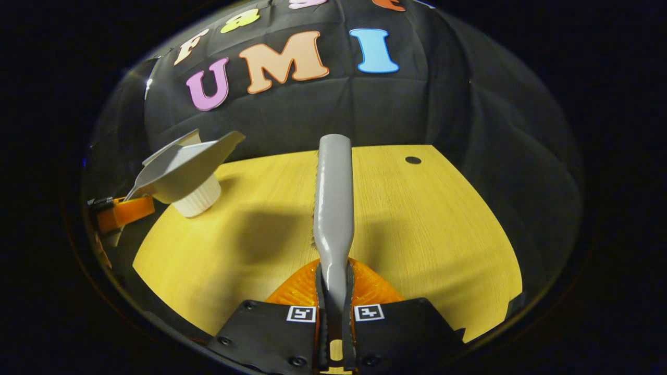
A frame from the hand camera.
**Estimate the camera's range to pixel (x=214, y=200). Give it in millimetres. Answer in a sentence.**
Along the camera's viewing axis, pixel (x=214, y=200) is 392 millimetres out.

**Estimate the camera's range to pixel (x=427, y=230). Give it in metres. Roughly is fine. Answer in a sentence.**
Pixel (x=427, y=230) is at a depth of 0.27 metres.

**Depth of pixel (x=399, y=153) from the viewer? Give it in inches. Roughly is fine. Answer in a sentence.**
The z-distance from the camera to pixel (x=399, y=153) is 21 inches.

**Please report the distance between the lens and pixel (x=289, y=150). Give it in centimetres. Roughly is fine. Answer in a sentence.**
Pixel (x=289, y=150) is at a depth of 68 centimetres.

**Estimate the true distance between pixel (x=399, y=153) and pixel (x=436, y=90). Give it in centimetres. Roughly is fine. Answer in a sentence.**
In the real scene, pixel (x=399, y=153) and pixel (x=436, y=90) are separated by 38 centimetres, point to point.

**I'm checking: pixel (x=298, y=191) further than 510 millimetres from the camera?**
no

